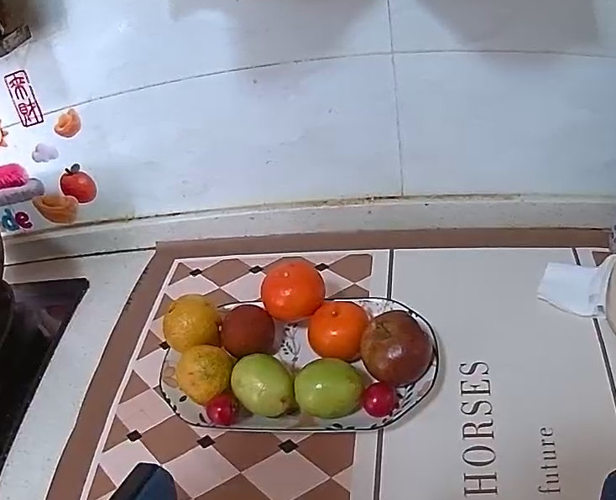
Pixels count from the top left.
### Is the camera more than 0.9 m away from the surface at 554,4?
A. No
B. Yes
A.

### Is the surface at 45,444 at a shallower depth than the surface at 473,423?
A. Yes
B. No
B.

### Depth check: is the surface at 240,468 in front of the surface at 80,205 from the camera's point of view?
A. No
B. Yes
B.

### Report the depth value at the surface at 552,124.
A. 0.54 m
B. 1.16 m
A.

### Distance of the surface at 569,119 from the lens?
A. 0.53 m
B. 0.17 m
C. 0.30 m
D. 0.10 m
A.

